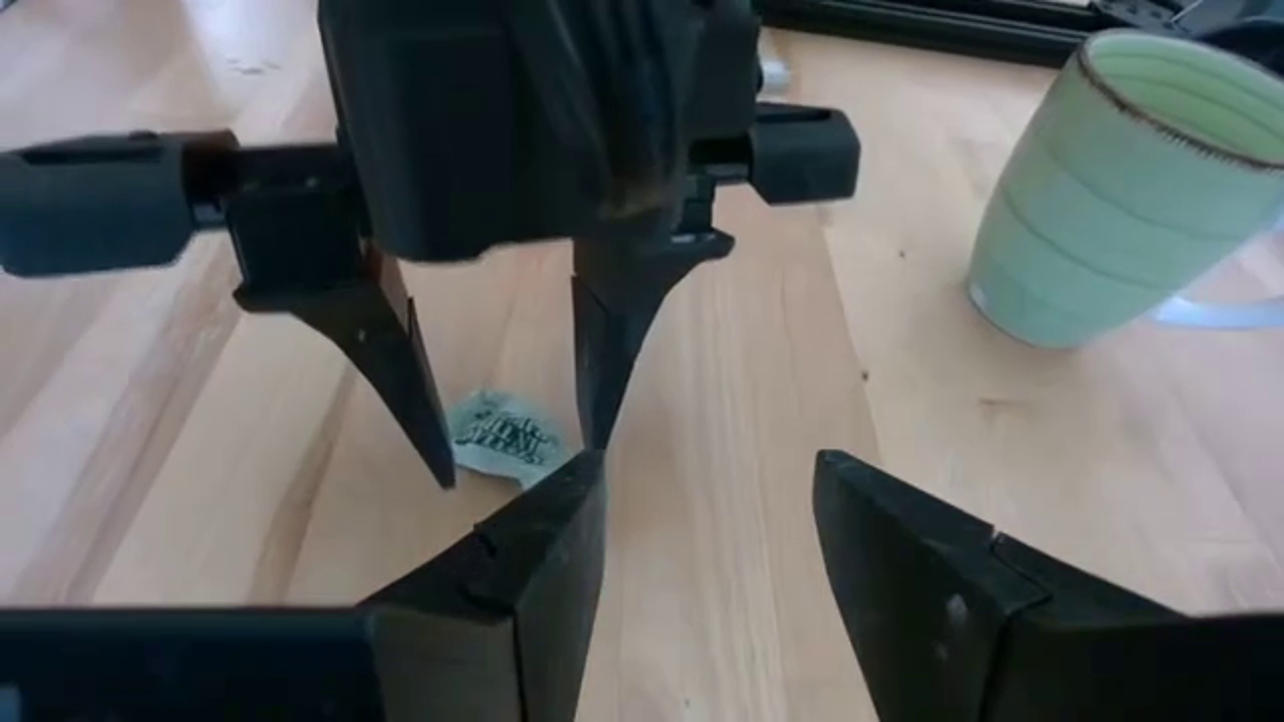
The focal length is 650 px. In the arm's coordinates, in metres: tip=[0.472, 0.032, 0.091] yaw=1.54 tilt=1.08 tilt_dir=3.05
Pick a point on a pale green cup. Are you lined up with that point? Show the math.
Pale green cup: at (1138, 189)
Spot straight below the gripper: (642, 653)
Offset right in the picture ≈ 0.151 m
Offset up in the picture ≈ 0.124 m
Picture right, in the arm's axes = (cos(yaw), sin(yaw)) = (cos(1.54), sin(1.54)) = (0.031, 1.000)
Picture up, in the arm's axes = (-sin(yaw), cos(yaw)) = (-1.000, 0.031)
Move = offset right × picture right + offset up × picture up = 0.151 × (0.031, 1.000) + 0.124 × (-1.000, 0.031) = (-0.119, 0.155) m
New position = tip + move = (0.472, 0.032) + (-0.119, 0.155) = (0.353, 0.187) m
Length of the move = √((-0.119)² + 0.155²) = 0.195 m
Lined up (within 0.02 m)? 0.195 ≥ 0.02, so no
